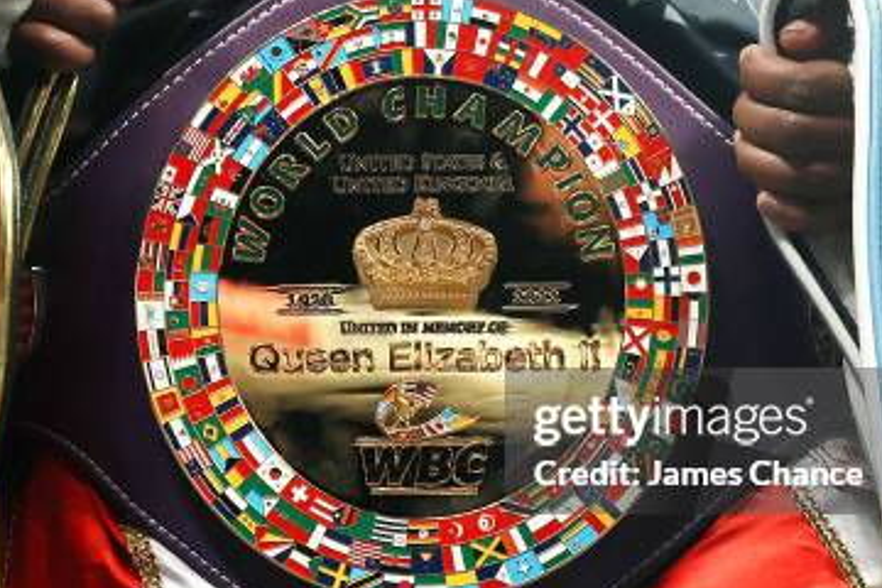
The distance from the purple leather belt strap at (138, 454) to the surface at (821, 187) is 29.5 centimetres.
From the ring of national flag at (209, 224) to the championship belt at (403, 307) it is 8.9 centimetres.
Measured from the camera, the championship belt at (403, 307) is 92.6 centimetres away.
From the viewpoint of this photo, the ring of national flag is 95.3 centimetres away.
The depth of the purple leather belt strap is 95.7 centimetres.
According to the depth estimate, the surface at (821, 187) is 93.9 centimetres from the camera.
